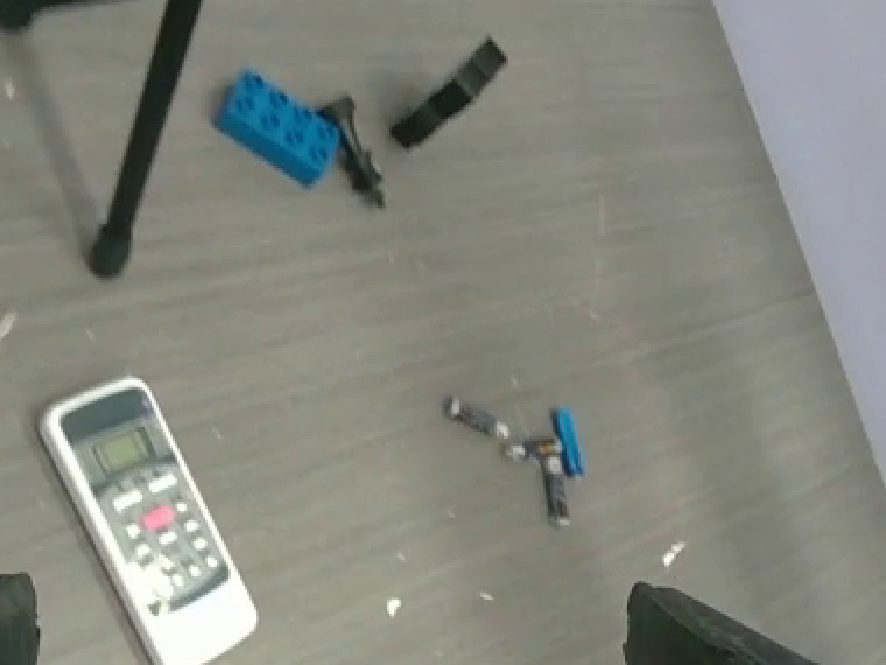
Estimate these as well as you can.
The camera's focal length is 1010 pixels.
Operator: Can you estimate how long the white plastic remote control located at (x=122, y=465) is?
a. 7.9 cm
b. 4.6 cm
c. 2.7 cm
d. 13.4 cm
Robot: d. 13.4 cm
Operator: I'm wondering whether the white plastic remote control located at (x=122, y=465) is less wide than 2.9 cm.
a. No
b. Yes
Robot: a. No
Operator: Pick the nearer of the blue battery located at (x=560, y=416) and the white plastic remote control located at (x=122, y=465).
a. the white plastic remote control
b. the blue battery
Robot: a. the white plastic remote control
